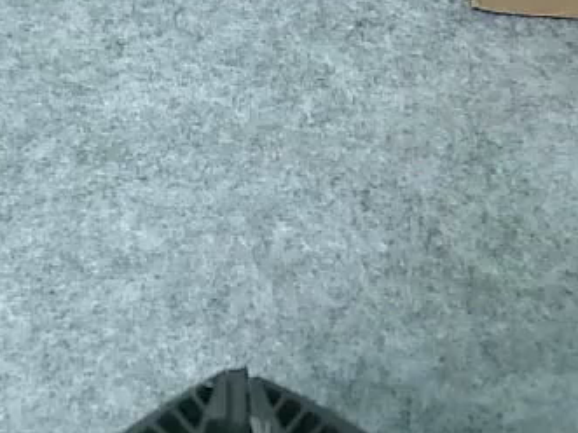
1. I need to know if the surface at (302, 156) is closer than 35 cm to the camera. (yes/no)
Yes
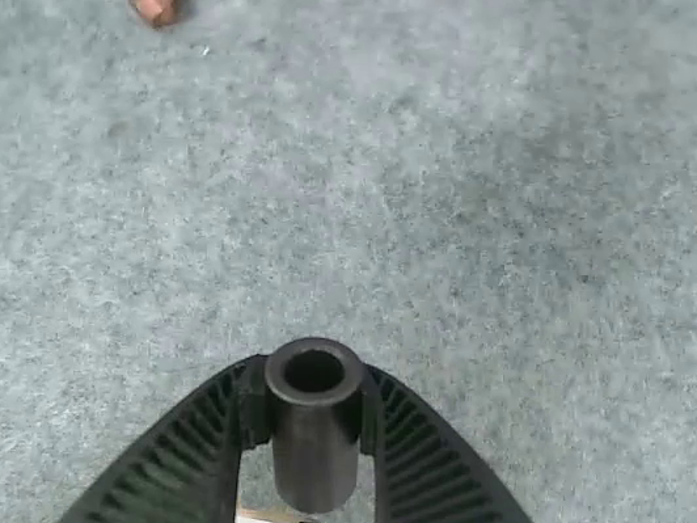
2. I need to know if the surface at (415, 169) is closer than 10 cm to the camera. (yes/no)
No
